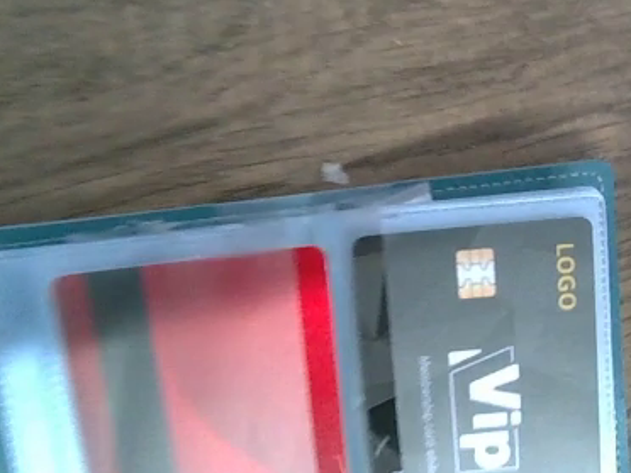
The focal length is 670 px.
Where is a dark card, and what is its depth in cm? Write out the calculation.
Position in the image: (489, 426)
Edges: (371, 410), (598, 392)
Size in the image = √((598 − 371)² + (410 − 392)²) = 228 px
True size ≈ 5.3 cm
Distance = focal length × true size / size in the image = 670 × 5.3 / 228 = 15.6 cm
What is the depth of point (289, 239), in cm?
13.9
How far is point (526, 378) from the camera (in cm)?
15.4
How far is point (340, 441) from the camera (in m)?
0.150
